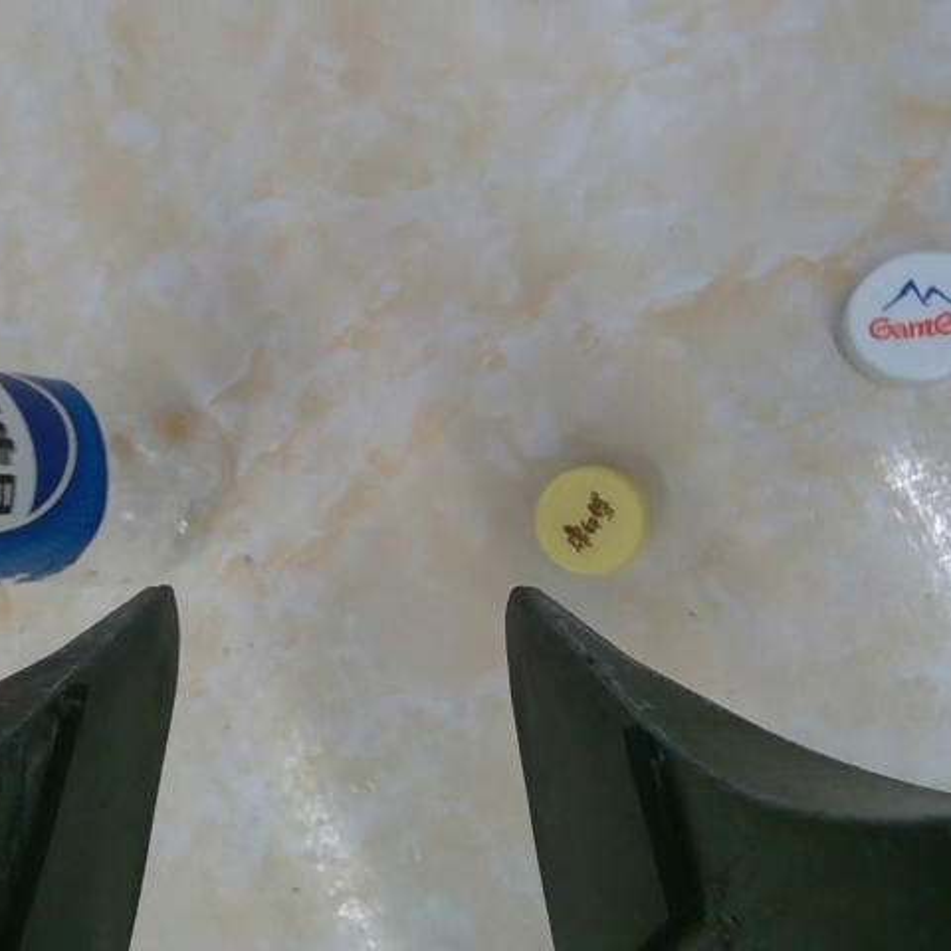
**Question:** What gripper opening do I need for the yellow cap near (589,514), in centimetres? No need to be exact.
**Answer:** Around 3 centimetres, I'd say.

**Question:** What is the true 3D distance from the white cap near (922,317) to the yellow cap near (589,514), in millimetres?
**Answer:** Straight line: 91 millimetres.

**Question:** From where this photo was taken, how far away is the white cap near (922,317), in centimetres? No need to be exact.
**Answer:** I'd say 20 centimetres.

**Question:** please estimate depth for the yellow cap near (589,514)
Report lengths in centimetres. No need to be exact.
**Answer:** Depth: 23 centimetres.

